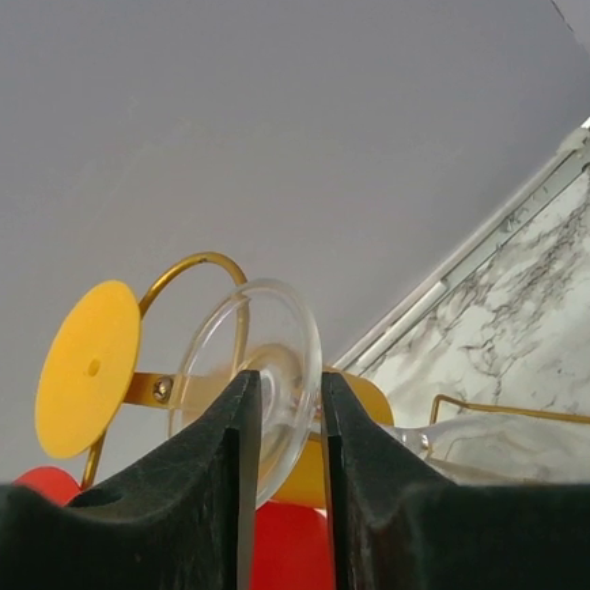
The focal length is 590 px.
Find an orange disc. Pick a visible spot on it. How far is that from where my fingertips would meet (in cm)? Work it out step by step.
Where the fingertips would meet: pixel (293, 384), depth ≈ 14.9 cm
Orange disc: pixel (89, 366), depth ≈ 24.4 cm
Ahead = object depth − fingertip depth = 24.4 − 14.9 = 9.5 cm
Right of the fingertips ≈ -8.8 cm
Down from the fingertips ≈ 0.5 cm
Total distance = √(ahead² + right² + down²) = √(9.5² + (-8.8)² + 0.5²) = 13.0 cm
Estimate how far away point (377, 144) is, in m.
0.464
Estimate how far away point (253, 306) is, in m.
0.177
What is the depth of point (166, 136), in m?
0.402
